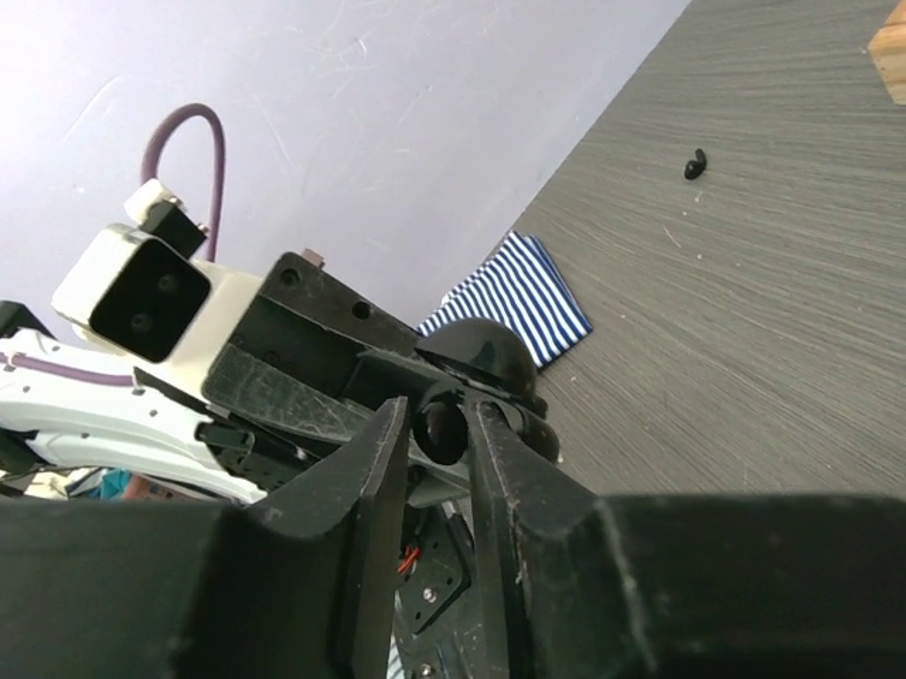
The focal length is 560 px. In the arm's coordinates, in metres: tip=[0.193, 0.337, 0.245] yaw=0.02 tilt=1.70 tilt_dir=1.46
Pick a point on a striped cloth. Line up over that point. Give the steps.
Striped cloth: pixel (517, 290)
Going straight down, the gripper lands at: (802, 656)
Error right in the image ~ -0.097 m
Error up in the image ~ 0.366 m
Image right, in the arm's axes = (cos(yaw), sin(yaw)) = (cos(0.02), sin(0.02)) = (1.000, 0.020)
Image up, in the arm's axes = (-sin(yaw), cos(yaw)) = (-0.020, 1.000)
Move = error right * image right + error up * image up = -0.097 * (1.000, 0.020) + 0.366 * (-0.020, 1.000) = (-0.104, 0.364) m
Target = tip + move = (0.193, 0.337) + (-0.104, 0.364) = (0.089, 0.701) m
Length of the move = sqrt((-0.104)**2 + 0.364**2) = 0.379 m
Lined up before moving (within 0.02 m)? 0.379 >= 0.02, so no
